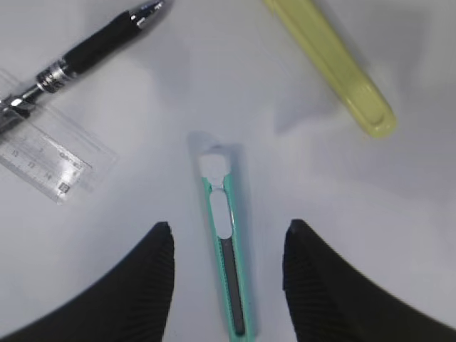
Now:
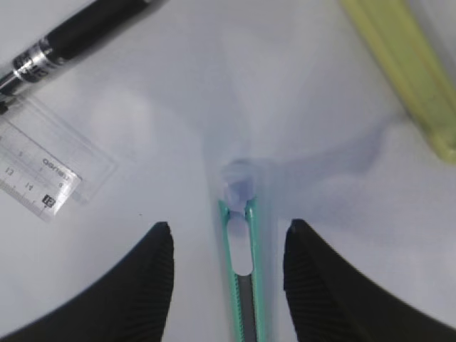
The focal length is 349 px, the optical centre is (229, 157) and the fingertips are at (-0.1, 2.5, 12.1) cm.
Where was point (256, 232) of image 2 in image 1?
[232, 201]
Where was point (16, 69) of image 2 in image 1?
[38, 82]
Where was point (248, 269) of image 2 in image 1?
[228, 233]
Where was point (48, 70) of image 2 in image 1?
[64, 83]
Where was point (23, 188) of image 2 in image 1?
[42, 178]
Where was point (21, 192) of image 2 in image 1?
[40, 182]
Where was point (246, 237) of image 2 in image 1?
[225, 205]
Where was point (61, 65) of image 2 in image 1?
[74, 78]
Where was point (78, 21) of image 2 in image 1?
[89, 43]
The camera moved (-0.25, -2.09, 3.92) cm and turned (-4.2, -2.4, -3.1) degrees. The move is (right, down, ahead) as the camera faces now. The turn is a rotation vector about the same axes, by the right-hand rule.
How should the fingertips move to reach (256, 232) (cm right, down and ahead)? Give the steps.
In image 1: (232, 201)
Lens distortion: small
With the camera's turn undone = (232, 201) rotated by (4.2, 2.4, 3.1) degrees = (245, 176)
Parallax in y = 176 - 232 = -56 px
Pixels from centre = 176 - 157 = 19 px
Depth = (focal length * move down - pixels from centre * move ahead) / parallax = (349 * (-2.09) - 19 * 3.92) / (-56) = (-729.41 - 74.48) / (-56) = -803.89 / (-56) = 14.4 cm
Right of the camera = (x - centre x) * depth / focal length = (256 - 229) * 14.4 / 349 = 1.1 cm
Down from the camera = (y - centre y) * depth / focal length = (232 - 157) * 14.4 / 349 = 3.1 cm
From the fingertips = (right, down, depth) - fingertips = (1.1, 3.1, 14.4) - (-0.1, 2.5, 12.1) = (1.2, 0.6, 2.3) cm
Between the fingers? no
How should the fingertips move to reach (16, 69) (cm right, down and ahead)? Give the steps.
In image 1: (38, 82)
Lens distortion: small
With the camera's turn undone = (38, 82) rotated by (4.2, 2.4, 3.1) degrees = (58, 47)
Parallax in x = 58 - 16 = 42 px
Pixels from centre = 58 - 229 = -171 px
Depth = (focal length * move right - pixels from centre * move ahead) / parallax = (349 * (-0.25) - (-171) * 3.92) / 42 = (-87.25 - (-670.32)) / 42 = 583.07 / 42 = 13.9 cm
Right of the camera = (x - centre x) * depth / focal length = (16 - 229) * 13.9 / 349 = -8.5 cm
Down from the camera = (y - centre y) * depth / focal length = (69 - 157) * 13.9 / 349 = -3.5 cm
From the fingertips = (right, down, depth) - fingertips = (-8.5, -3.5, 13.9) - (-0.1, 2.5, 12.1) = (-8.4, -6.0, 1.8) cm
Between the fingers? no
